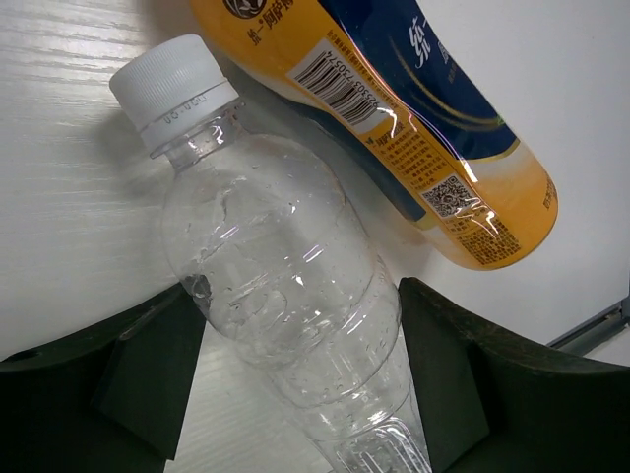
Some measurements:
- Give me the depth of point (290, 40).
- Approximately 0.111m.
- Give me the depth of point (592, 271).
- Approximately 0.364m.
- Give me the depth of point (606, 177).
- Approximately 0.367m.
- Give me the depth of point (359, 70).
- Approximately 0.119m.
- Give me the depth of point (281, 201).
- Approximately 0.114m.
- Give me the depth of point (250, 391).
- Approximately 0.167m.
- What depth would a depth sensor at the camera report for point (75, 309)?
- Approximately 0.127m.
